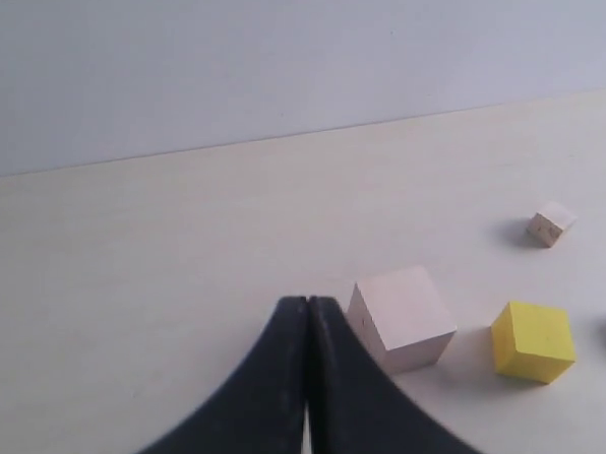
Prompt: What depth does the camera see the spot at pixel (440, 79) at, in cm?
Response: Maybe 78.2 cm.

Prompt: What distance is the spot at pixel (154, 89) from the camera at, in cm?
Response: Close to 65.2 cm.

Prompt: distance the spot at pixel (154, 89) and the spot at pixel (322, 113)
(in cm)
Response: ~25.4 cm

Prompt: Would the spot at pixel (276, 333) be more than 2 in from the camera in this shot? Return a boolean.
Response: True

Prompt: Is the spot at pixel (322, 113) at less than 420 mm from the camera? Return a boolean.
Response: False

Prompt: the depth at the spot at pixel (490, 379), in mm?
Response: I'd estimate 556 mm.

